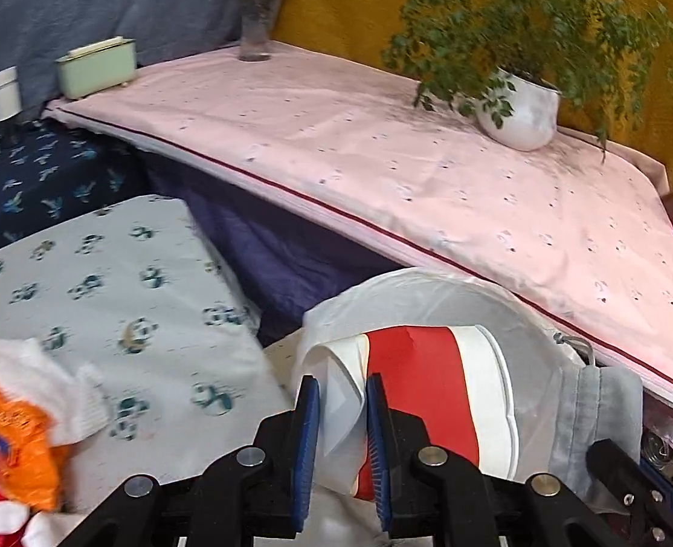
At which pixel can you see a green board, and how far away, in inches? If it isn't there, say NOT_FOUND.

NOT_FOUND

Point to a white-lined trash bin. If it isn't there, say NOT_FOUND.

<437, 289>

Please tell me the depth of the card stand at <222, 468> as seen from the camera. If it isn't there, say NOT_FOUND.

NOT_FOUND

